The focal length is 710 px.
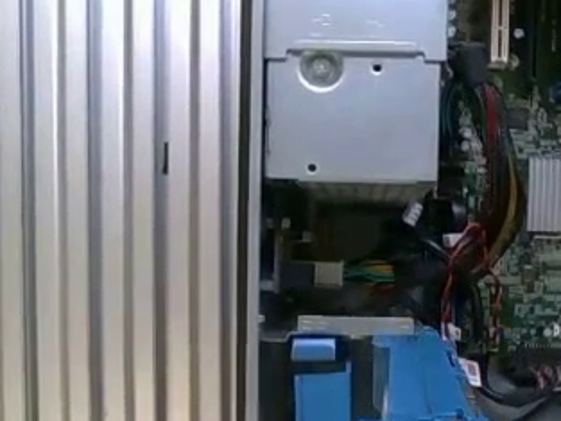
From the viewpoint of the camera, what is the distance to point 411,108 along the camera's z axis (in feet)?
0.846

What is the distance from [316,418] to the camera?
263mm

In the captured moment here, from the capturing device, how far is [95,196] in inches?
16.99

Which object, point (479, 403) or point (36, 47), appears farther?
point (36, 47)

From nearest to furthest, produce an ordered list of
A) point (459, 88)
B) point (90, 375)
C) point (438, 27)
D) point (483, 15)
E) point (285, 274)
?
point (438, 27) < point (285, 274) < point (459, 88) < point (483, 15) < point (90, 375)

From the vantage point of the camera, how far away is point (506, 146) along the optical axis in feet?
1.080

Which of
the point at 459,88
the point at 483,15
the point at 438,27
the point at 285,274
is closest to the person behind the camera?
the point at 438,27

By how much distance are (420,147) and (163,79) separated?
217 mm

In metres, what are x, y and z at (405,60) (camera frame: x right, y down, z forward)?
(0.045, -0.054, 0.259)

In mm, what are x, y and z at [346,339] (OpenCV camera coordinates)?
(25, 49, 266)

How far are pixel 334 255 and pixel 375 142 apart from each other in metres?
0.149

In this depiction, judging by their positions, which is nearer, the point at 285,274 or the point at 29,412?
the point at 285,274

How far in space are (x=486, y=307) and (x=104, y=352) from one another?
0.735 ft

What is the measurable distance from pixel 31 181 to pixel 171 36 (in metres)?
0.117

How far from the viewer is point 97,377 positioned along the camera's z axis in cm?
42.5

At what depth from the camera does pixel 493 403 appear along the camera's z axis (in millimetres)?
389

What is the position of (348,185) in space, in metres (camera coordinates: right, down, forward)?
(0.025, -0.009, 0.265)

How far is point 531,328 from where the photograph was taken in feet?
1.265

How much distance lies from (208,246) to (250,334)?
17.1cm

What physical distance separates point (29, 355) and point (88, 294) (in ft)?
0.170

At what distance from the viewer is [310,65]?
26.2 centimetres

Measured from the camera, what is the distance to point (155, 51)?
434 mm

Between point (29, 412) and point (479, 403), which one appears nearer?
point (479, 403)
